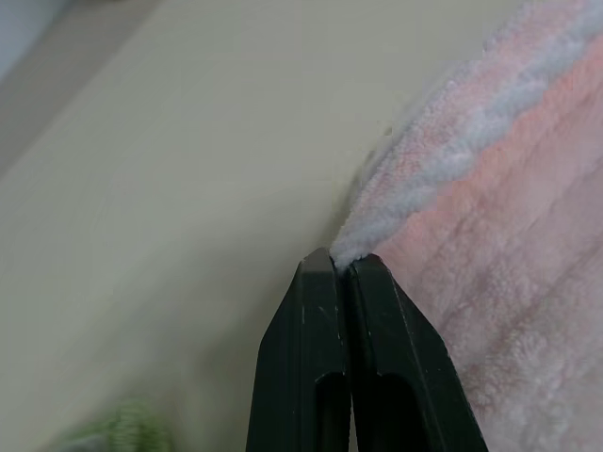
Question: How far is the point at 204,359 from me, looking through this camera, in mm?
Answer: Close to 123 millimetres.

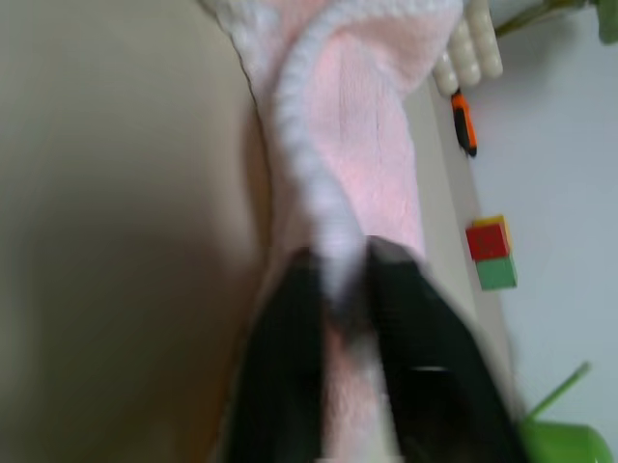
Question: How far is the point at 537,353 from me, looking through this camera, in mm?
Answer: Close to 538 millimetres.

